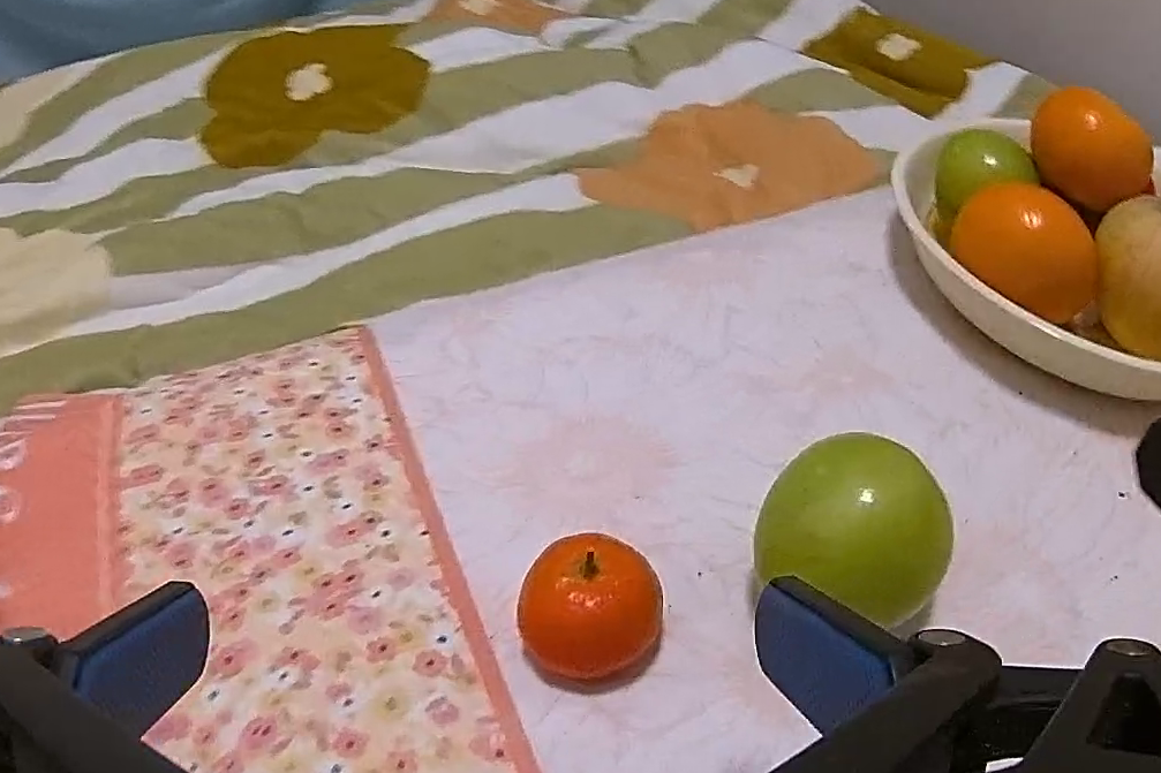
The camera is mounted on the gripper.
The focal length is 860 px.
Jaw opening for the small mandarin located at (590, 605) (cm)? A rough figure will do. I'd put it at 4 cm.
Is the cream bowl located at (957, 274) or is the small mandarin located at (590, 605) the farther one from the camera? the cream bowl
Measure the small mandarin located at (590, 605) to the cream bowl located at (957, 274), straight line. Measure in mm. About 191 mm apart.
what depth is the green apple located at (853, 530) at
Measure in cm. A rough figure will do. 20 cm.
